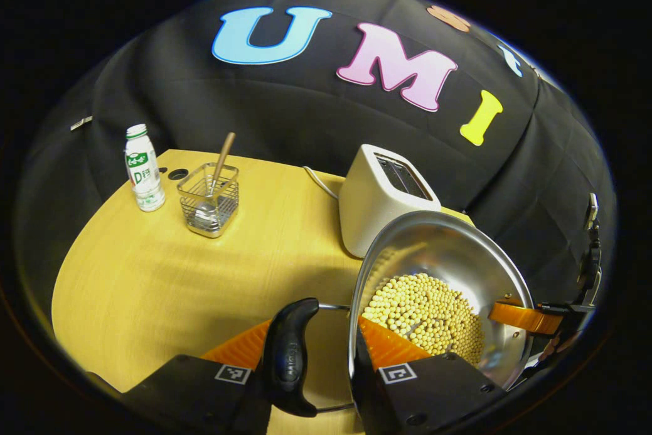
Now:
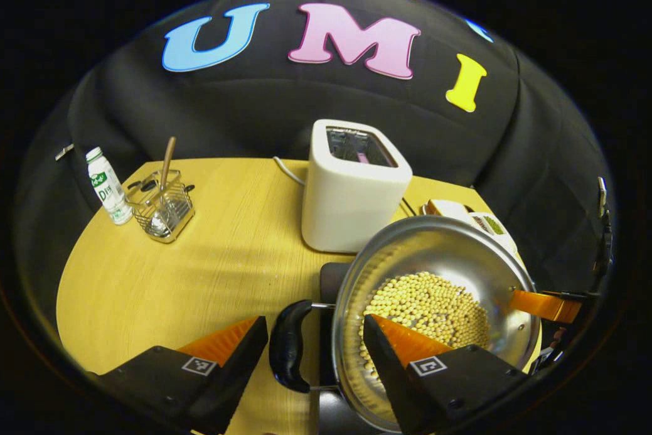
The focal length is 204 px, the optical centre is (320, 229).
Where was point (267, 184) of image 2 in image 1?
[303, 193]
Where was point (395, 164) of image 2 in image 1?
[429, 198]
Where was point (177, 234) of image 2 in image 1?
[224, 230]
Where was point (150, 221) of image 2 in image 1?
[194, 212]
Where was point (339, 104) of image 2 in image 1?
[367, 126]
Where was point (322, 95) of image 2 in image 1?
[355, 115]
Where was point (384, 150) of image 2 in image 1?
[419, 183]
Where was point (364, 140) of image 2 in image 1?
[401, 170]
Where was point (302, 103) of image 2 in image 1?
[336, 120]
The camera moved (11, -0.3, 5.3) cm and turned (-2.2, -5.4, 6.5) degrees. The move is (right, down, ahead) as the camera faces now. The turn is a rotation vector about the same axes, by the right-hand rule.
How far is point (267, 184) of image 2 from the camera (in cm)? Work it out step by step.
Match in image 1: (303, 193)
Lens distortion: too large to triangulate
Depth ≈ 43.1 cm
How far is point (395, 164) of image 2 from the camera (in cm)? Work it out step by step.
Match in image 1: (429, 198)
Lens distortion: too large to triangulate
Depth ≈ 22.5 cm
